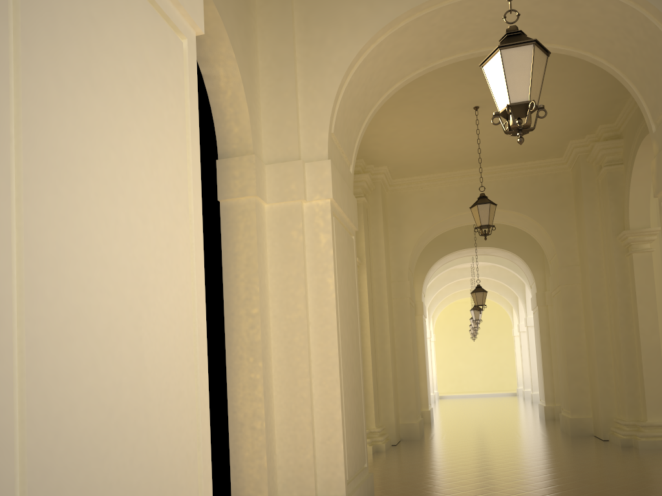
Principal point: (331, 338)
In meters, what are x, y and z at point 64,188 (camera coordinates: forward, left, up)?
(1.96, 0.92, 0.52)

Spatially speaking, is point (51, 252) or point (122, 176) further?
point (122, 176)

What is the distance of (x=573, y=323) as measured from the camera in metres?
13.4

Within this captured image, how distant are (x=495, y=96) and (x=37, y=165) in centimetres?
342

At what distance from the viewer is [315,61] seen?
6199mm

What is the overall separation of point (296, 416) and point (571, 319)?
970 cm

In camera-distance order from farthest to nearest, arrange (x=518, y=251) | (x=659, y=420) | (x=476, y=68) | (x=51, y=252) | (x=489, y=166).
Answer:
1. (x=518, y=251)
2. (x=489, y=166)
3. (x=659, y=420)
4. (x=476, y=68)
5. (x=51, y=252)

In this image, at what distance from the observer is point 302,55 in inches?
246

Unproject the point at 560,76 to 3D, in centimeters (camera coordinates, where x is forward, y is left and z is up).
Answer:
(968, -392, 448)

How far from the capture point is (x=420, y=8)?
603 cm

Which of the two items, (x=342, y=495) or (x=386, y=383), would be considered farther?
(x=386, y=383)

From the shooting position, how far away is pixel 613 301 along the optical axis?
39.1ft

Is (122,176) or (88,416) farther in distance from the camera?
(122,176)

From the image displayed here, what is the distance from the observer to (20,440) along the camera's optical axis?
1716 millimetres

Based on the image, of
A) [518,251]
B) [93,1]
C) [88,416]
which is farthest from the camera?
[518,251]

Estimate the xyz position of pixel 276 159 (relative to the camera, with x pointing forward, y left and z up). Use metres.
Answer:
(6.14, 0.59, 1.94)

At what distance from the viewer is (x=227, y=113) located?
5.87m

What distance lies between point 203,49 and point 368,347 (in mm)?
8062

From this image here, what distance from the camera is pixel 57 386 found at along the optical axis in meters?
1.86

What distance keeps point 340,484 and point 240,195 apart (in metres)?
3.16

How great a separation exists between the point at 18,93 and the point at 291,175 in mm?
4407

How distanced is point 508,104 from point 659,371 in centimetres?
889

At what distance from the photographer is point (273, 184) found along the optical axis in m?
6.09
